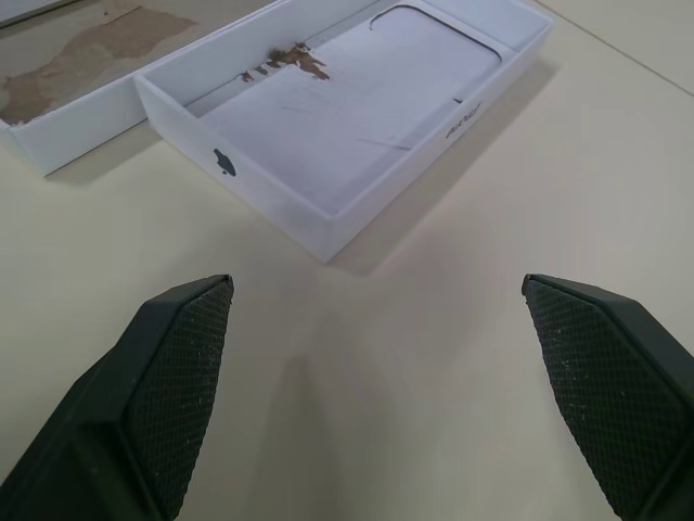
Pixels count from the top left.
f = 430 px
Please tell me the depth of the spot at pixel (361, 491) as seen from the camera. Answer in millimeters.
Close to 117 millimeters.
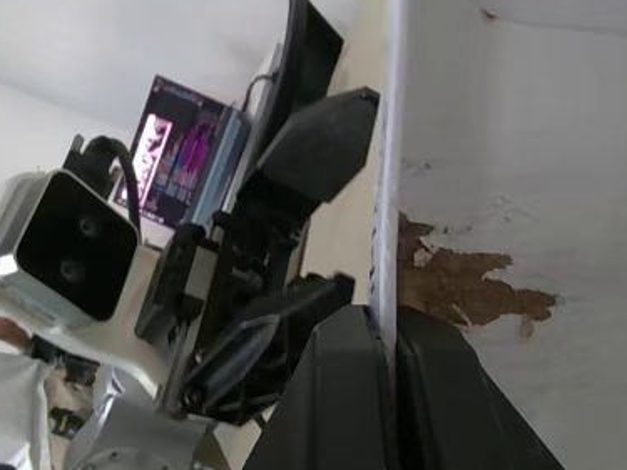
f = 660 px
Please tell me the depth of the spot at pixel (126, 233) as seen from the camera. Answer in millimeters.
Close to 216 millimeters.
